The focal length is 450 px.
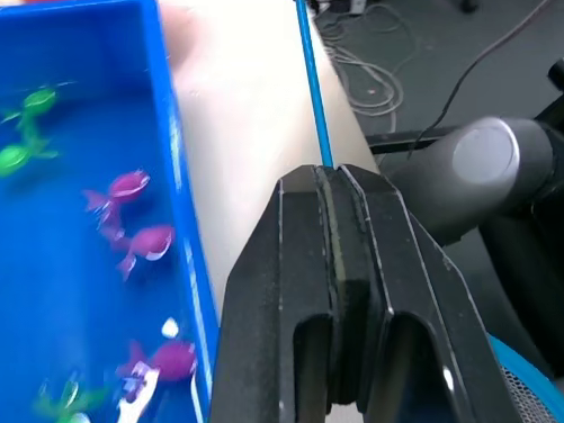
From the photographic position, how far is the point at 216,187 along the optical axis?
0.901 feet

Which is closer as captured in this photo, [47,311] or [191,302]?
[191,302]

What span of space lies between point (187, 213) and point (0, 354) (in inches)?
4.91

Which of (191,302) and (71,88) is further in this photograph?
(71,88)

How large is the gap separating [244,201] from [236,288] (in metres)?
0.211

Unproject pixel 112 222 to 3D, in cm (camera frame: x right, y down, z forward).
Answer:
(-9.5, 0.6, 24.9)

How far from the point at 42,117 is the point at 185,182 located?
14.9 centimetres

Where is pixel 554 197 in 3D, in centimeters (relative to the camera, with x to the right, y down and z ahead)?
(25.7, -1.3, 40.2)

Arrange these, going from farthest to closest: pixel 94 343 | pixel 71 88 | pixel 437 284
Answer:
1. pixel 71 88
2. pixel 94 343
3. pixel 437 284

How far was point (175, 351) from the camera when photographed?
0.212m

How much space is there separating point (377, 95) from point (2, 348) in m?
1.184

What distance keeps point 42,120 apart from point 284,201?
270 mm

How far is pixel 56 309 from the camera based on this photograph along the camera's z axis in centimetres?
23.3

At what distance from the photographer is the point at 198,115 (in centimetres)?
31.3

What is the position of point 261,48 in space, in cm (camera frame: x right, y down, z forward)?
(-1.7, -13.4, 36.1)

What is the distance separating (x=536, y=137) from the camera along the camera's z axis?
1.310ft

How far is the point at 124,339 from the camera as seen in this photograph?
223 millimetres

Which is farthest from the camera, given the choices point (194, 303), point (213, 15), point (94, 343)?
point (213, 15)

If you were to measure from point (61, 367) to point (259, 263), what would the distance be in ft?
0.649

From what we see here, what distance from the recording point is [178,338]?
0.220 m

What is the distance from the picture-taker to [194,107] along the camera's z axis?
0.317 meters

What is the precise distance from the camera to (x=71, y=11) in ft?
0.841

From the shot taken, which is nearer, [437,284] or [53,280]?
[437,284]
